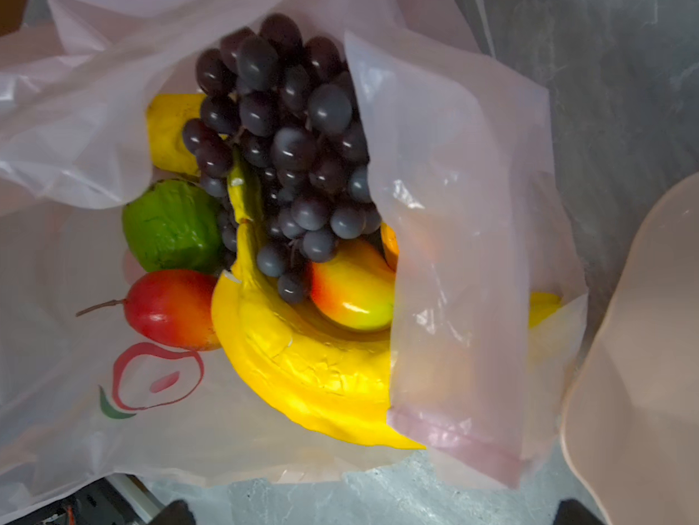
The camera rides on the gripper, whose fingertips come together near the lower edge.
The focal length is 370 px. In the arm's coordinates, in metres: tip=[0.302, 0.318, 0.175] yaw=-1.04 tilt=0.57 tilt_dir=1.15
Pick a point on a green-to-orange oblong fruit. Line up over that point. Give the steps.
Green-to-orange oblong fruit: pixel (353, 282)
Spot straight below the gripper: (460, 384)
Error right in the picture ≈ -0.050 m
Error up in the picture ≈ 0.062 m
Picture right, in the arm's axes = (cos(yaw), sin(yaw)) = (cos(-1.04), sin(-1.04)) = (0.506, -0.862)
Picture up, in the arm's axes = (-sin(yaw), cos(yaw)) = (0.862, 0.506)
Move = error right × picture right + error up × picture up = -0.050 × (0.506, -0.862) + 0.062 × (0.862, 0.506) = (0.028, 0.074) m
Target = tip + move = (0.302, 0.318) + (0.028, 0.074) = (0.330, 0.392) m
Length of the move = √(0.028² + 0.074²) = 0.079 m
Lined up before moving (within 0.02 m)? 0.079 ≥ 0.02, so no
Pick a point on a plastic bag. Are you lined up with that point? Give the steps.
Plastic bag: pixel (15, 401)
Spot straight below the gripper: (460, 384)
Error right in the picture ≈ -0.214 m
Error up in the picture ≈ 0.004 m
Picture right, in the arm's axes = (cos(yaw), sin(yaw)) = (cos(-1.04), sin(-1.04)) = (0.506, -0.862)
Picture up, in the arm's axes = (-sin(yaw), cos(yaw)) = (0.862, 0.506)
Move = error right × picture right + error up × picture up = -0.214 × (0.506, -0.862) + 0.004 × (0.862, 0.506) = (-0.105, 0.186) m
Target = tip + move = (0.302, 0.318) + (-0.105, 0.186) = (0.197, 0.504) m
Length of the move = √((-0.105)² + 0.186²) = 0.214 m
Lined up (within 0.02 m)? 0.214 ≥ 0.02, so no
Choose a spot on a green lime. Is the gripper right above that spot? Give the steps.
Green lime: pixel (171, 220)
Spot straight below the gripper: (460, 384)
Error right in the picture ≈ -0.182 m
Error up in the picture ≈ 0.103 m
Picture right, in the arm's axes = (cos(yaw), sin(yaw)) = (cos(-1.04), sin(-1.04)) = (0.506, -0.862)
Picture up, in the arm's axes = (-sin(yaw), cos(yaw)) = (0.862, 0.506)
Move = error right × picture right + error up × picture up = -0.182 × (0.506, -0.862) + 0.103 × (0.862, 0.506) = (-0.003, 0.209) m
Target = tip + move = (0.302, 0.318) + (-0.003, 0.209) = (0.299, 0.527) m
Length of the move = √((-0.003)² + 0.209²) = 0.209 m
Lined up (within 0.02 m)? 0.209 ≥ 0.02, so no
